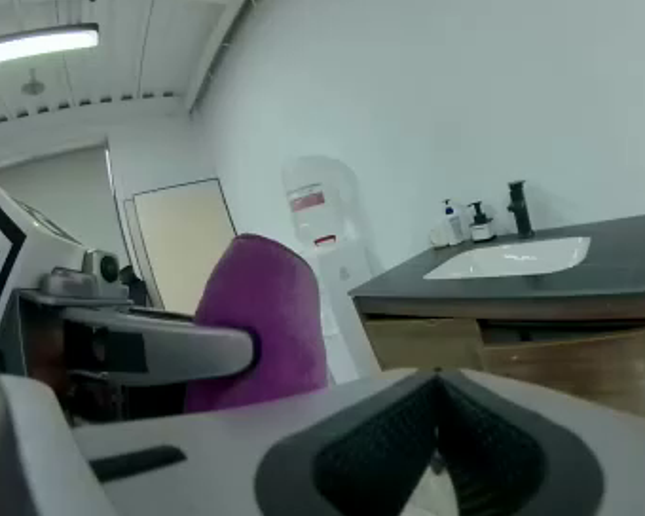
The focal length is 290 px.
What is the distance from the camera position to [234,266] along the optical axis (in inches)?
7.02

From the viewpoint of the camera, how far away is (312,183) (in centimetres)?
151.0

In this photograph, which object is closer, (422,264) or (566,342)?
(566,342)

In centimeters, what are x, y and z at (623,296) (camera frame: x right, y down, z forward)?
(45.9, 8.0, 28.5)

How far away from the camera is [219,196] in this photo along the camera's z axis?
3.512 meters

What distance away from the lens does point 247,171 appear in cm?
263.0

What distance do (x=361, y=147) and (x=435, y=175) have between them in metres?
0.456

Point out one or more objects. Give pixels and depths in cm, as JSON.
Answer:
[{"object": "tap", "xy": [520, 209], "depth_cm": 72.4}]

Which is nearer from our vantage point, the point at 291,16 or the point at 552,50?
the point at 552,50

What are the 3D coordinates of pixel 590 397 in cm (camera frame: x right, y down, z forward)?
(47.3, 29.3, 35.8)

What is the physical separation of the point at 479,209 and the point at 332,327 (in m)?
0.979

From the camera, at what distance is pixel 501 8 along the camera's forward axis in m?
0.603

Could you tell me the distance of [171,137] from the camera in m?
3.527

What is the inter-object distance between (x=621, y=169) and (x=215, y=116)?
3.565 m

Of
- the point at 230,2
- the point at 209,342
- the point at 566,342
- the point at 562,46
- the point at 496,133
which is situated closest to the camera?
the point at 209,342

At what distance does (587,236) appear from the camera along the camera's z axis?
0.525 metres

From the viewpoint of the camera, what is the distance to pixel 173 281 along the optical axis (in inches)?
127.79

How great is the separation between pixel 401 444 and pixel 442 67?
1.164 m
